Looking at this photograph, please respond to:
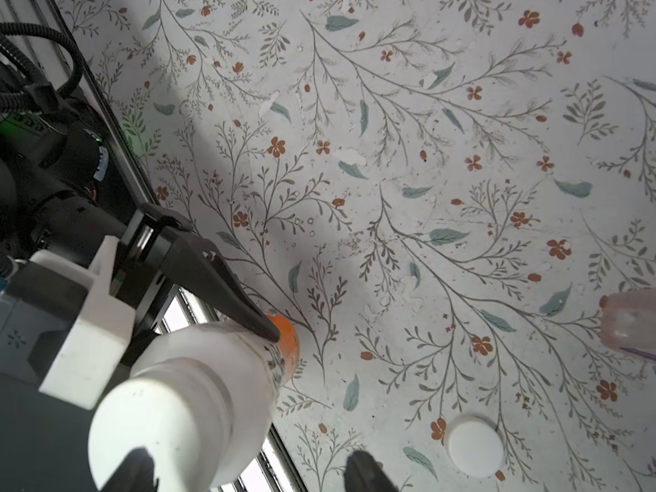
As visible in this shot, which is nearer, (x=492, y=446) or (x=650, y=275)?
(x=492, y=446)

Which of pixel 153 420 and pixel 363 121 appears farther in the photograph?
pixel 363 121

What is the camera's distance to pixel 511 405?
336 millimetres

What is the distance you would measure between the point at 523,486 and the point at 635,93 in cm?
31.1

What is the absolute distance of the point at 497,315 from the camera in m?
0.35

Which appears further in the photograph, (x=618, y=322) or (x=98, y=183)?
(x=98, y=183)

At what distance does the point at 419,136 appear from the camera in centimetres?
38.0

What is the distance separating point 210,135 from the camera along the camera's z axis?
39.1cm

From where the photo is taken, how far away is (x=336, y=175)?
37.6cm

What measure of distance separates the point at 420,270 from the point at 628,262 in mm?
152

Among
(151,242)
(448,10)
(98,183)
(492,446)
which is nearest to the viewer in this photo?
(151,242)

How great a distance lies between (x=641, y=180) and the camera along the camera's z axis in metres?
0.37

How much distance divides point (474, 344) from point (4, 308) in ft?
1.09

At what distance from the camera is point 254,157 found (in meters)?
0.38

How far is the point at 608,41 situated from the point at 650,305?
0.21 m

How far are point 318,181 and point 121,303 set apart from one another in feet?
0.85

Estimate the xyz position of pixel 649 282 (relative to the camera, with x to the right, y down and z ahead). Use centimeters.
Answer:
(24.0, 2.7, 35.2)

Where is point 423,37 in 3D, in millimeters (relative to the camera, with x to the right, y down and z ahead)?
(86, -186, 399)

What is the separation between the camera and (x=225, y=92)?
1.309ft

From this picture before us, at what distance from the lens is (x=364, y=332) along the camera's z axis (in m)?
0.35

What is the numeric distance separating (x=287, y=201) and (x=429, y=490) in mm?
260

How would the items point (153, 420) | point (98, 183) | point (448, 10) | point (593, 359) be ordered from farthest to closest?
point (448, 10) → point (98, 183) → point (593, 359) → point (153, 420)

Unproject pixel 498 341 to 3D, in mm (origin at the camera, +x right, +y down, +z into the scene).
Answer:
(134, 73, 346)
